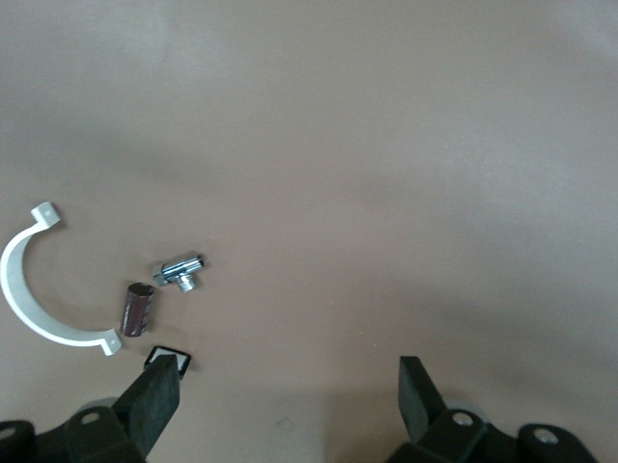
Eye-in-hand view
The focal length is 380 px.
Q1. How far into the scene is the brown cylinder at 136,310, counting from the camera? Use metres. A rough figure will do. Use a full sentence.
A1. The scene depth at the brown cylinder at 136,310 is 0.45 m.

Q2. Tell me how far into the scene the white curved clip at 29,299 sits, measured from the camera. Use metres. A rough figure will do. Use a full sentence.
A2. The estimated depth of the white curved clip at 29,299 from the camera is 0.46 m.

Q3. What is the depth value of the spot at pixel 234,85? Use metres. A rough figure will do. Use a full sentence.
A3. From where the picture was taken, the spot at pixel 234,85 is about 0.39 m away.

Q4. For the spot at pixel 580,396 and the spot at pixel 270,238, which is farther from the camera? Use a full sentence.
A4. Of the spot at pixel 580,396 and the spot at pixel 270,238, the camera is farther from the spot at pixel 580,396.

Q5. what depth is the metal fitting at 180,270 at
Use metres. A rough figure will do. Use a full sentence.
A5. The distance from the camera to the metal fitting at 180,270 is 0.44 m.

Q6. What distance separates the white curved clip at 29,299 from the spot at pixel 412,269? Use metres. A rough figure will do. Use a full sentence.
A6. As the crow flies, the white curved clip at 29,299 to the spot at pixel 412,269 is 0.48 m.

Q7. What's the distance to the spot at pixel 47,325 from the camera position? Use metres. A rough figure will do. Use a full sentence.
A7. The camera sees the spot at pixel 47,325 at a depth of 0.46 m.

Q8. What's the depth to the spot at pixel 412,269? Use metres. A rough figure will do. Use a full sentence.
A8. Looking through the camera, the spot at pixel 412,269 is about 0.46 m away.

